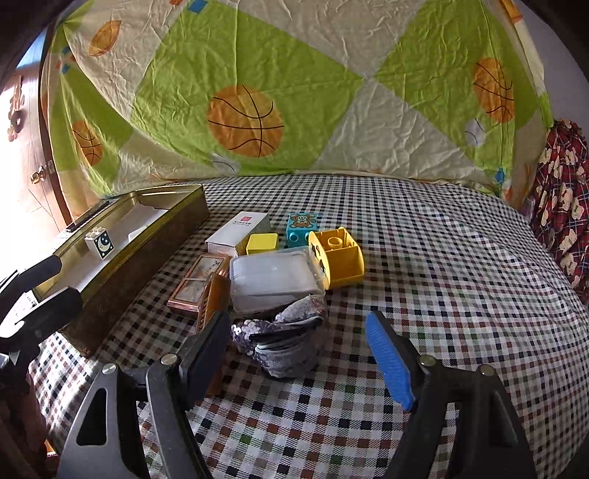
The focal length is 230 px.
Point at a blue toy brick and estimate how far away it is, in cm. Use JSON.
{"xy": [299, 223], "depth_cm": 24.1}
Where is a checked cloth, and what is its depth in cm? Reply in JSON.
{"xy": [461, 276], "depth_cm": 19.9}
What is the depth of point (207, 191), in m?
0.433
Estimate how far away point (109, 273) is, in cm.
16.2
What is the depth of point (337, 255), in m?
0.181
